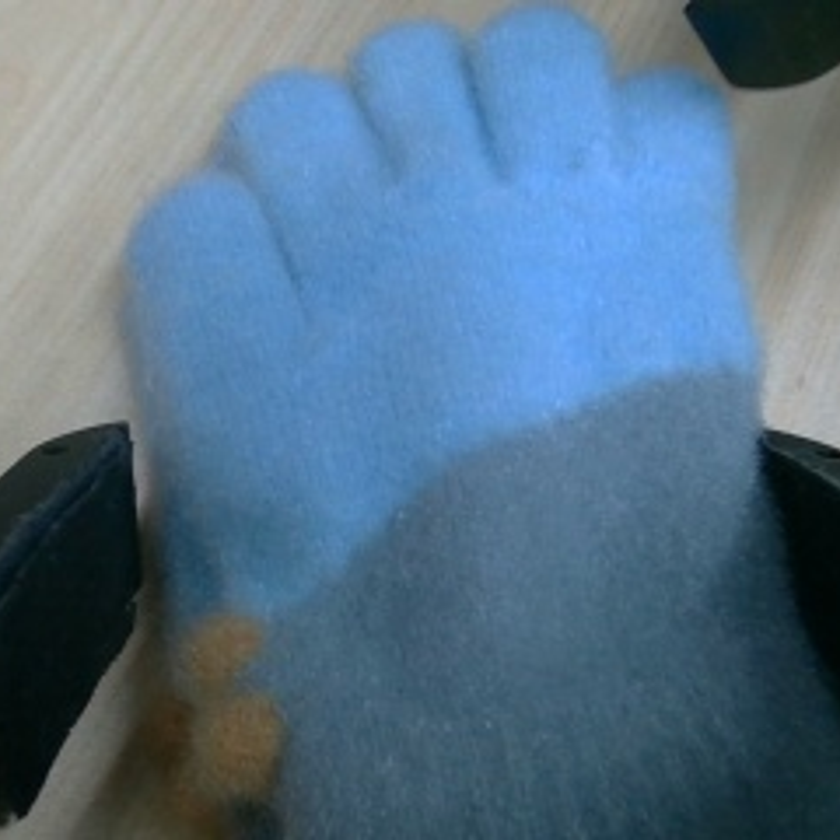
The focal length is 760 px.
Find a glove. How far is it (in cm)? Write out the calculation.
Location: (456, 404)
Opposite edges: (156, 475), (759, 418)
Size in the image = sqrt((759 - 156)^2 + (475 - 418)^2) = 606 px
Physical size ≈ 6.6 cm
Distance from the camera = focal length * physical size / size in the image = 760 * 6.6 / 606 = 8.3 cm
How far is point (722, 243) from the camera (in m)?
0.090
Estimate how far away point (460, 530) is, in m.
0.072
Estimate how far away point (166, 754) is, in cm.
9.5
